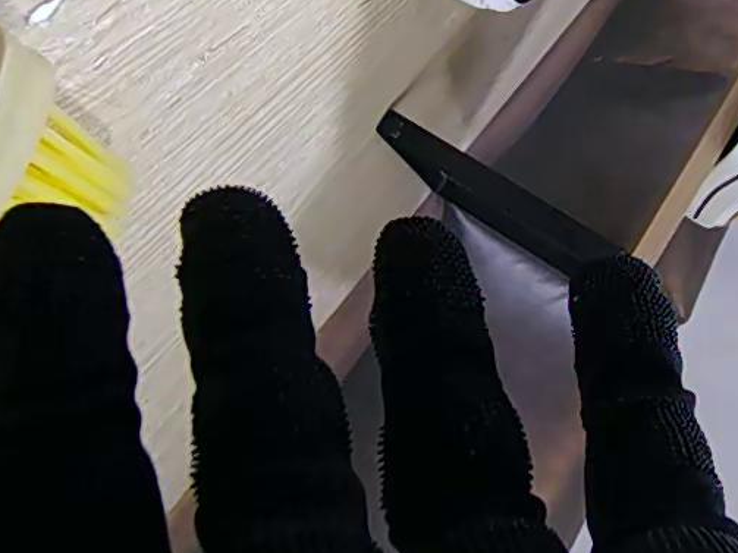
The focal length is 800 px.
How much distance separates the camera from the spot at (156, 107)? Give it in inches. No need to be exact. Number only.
10
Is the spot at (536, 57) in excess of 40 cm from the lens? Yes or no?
Yes
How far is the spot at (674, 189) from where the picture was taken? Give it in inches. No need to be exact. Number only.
16
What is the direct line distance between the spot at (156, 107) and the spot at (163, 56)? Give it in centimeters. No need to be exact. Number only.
2
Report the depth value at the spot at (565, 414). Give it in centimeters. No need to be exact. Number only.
56
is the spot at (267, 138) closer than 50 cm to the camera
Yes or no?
Yes
